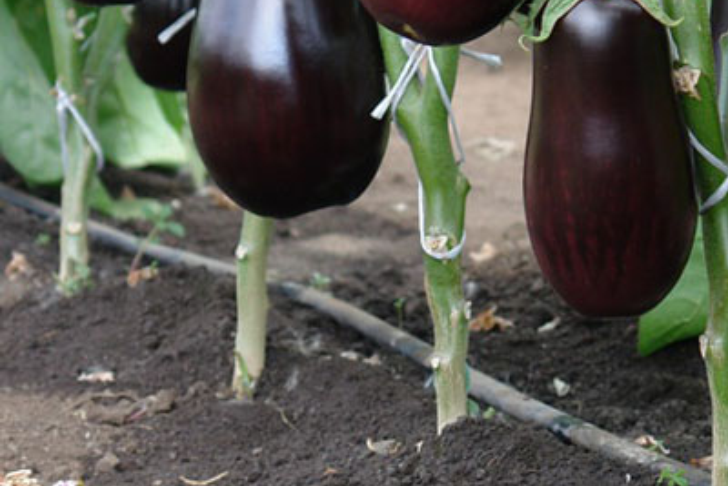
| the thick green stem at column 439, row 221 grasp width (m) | 0.02 |
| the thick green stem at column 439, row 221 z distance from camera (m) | 1.25 |
